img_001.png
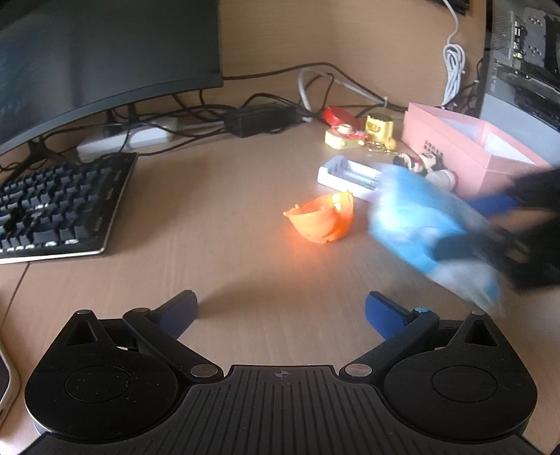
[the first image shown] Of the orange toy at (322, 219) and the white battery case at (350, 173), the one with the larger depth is the white battery case.
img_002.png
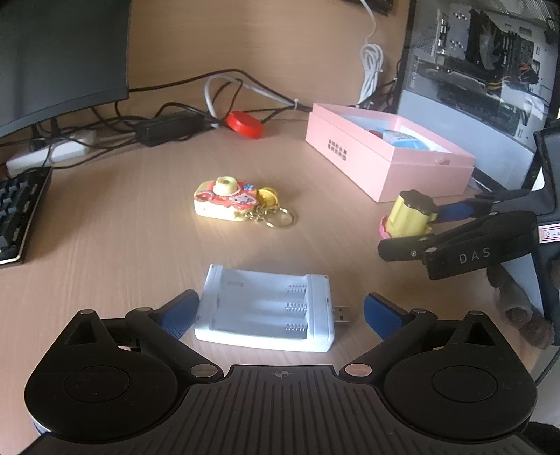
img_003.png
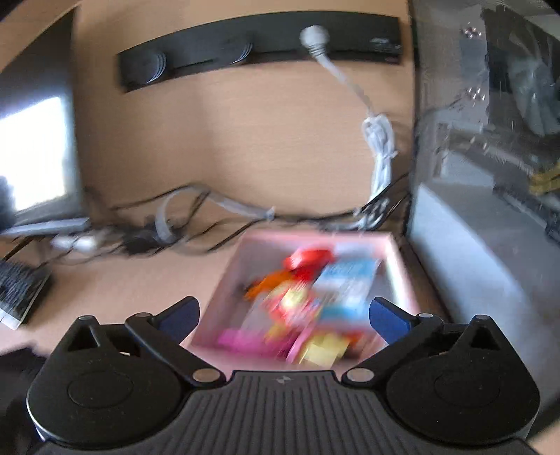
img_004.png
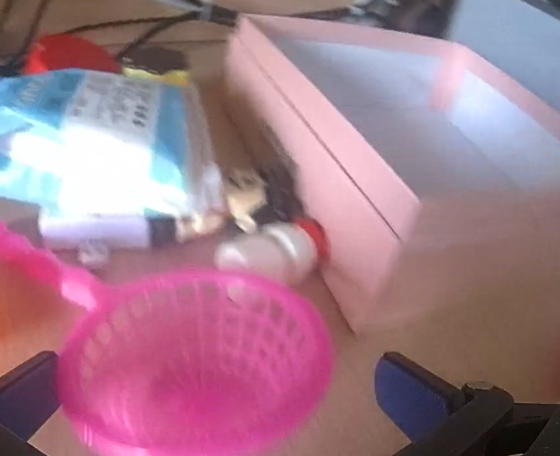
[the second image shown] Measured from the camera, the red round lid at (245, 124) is 368 millimeters away.
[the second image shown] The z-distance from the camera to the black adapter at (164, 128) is 345 millimeters.
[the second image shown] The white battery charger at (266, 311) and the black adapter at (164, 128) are 334 millimeters apart.
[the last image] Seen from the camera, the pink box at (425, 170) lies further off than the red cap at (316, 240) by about 101 millimeters.
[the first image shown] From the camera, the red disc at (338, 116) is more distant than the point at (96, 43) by 163 millimeters.
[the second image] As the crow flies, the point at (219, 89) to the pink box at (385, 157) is 331 millimeters.
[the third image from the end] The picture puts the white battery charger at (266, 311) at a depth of 132 millimeters.
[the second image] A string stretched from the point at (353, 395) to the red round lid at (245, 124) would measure 381 millimeters.
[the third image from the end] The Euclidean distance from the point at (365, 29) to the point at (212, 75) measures 359 millimeters.
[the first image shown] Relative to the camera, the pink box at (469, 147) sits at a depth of 222 millimeters.
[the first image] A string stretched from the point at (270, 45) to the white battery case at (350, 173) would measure 282 millimeters.
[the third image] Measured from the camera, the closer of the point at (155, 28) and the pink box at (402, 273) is the pink box at (402, 273).
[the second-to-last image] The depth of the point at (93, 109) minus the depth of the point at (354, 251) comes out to 54 millimeters.
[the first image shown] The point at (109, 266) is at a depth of 169 millimeters.
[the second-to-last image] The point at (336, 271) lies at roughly 289 millimeters from the camera.
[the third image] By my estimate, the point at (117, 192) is 463 millimeters from the camera.
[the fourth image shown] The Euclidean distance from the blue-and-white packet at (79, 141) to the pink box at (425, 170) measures 218 millimeters.
